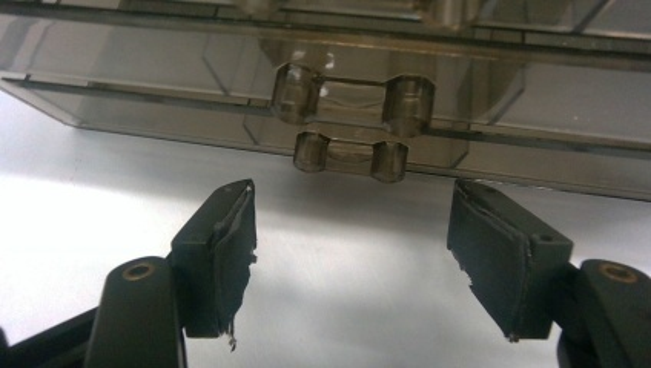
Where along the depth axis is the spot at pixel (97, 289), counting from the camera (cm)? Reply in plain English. About 12.2 cm from the camera.
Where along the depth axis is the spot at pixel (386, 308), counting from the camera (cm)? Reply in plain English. About 11.3 cm from the camera.
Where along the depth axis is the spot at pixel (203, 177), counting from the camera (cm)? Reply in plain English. About 13.0 cm from the camera.
